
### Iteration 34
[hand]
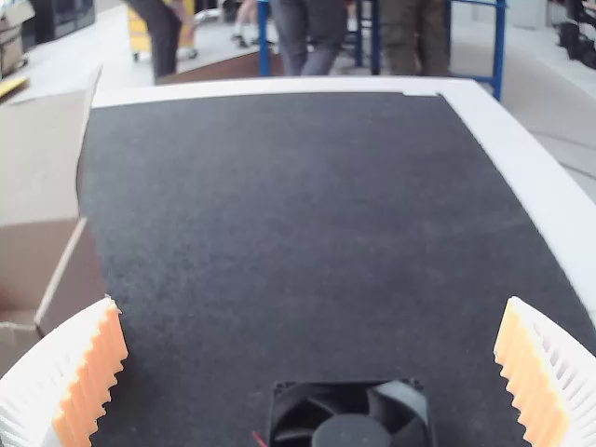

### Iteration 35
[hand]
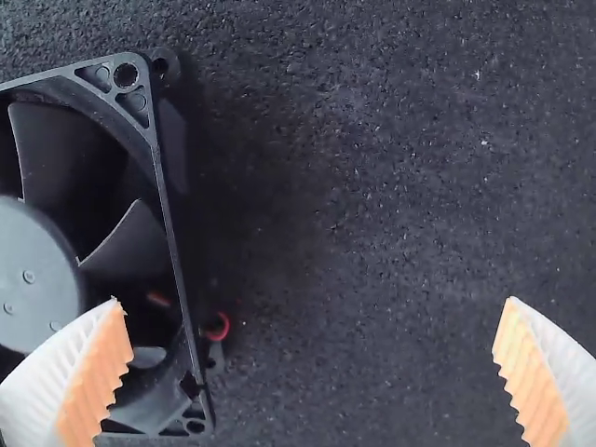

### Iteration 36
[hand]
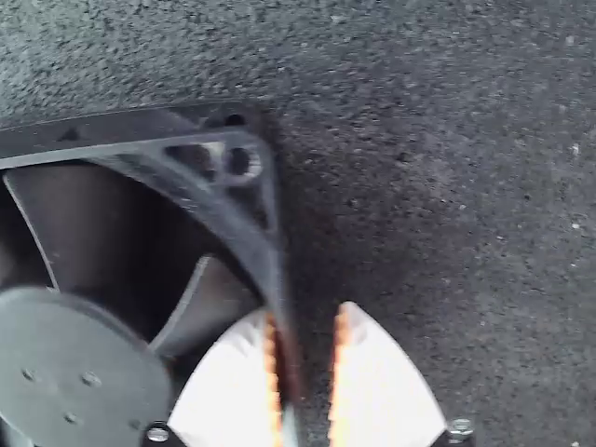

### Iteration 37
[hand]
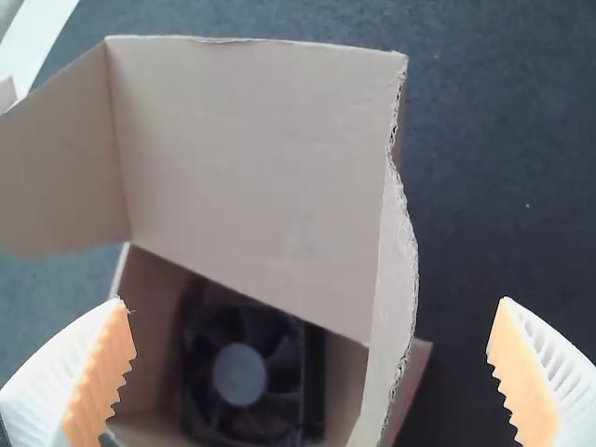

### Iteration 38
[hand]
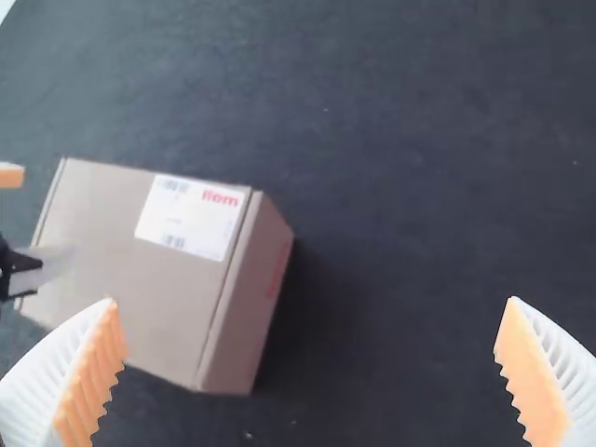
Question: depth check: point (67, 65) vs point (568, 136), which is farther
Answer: point (67, 65)

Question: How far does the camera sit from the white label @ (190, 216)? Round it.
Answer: 0.32 m

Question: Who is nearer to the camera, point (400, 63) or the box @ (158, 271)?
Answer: the box @ (158, 271)

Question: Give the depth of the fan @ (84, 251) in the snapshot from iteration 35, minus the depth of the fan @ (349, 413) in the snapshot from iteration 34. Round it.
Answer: -0.17 m

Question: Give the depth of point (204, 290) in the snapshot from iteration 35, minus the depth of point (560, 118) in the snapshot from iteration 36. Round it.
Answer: 0.04 m

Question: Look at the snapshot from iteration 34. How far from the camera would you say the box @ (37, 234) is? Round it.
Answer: 0.36 m

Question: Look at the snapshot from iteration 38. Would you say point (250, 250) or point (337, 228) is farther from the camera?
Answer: point (337, 228)

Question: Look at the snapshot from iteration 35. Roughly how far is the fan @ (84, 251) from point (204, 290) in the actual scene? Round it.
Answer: 0.04 m

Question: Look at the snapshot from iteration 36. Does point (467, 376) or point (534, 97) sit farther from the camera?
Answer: point (467, 376)

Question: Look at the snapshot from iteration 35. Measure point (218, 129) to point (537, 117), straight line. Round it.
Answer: 0.08 m

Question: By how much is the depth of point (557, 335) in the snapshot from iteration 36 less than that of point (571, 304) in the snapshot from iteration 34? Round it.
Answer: 0.28 m

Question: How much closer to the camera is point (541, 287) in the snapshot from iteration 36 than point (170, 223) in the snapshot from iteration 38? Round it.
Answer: 0.21 m

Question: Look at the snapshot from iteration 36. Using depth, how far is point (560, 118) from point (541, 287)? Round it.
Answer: 0.04 m

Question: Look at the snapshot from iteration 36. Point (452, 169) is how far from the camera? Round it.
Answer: 0.10 m

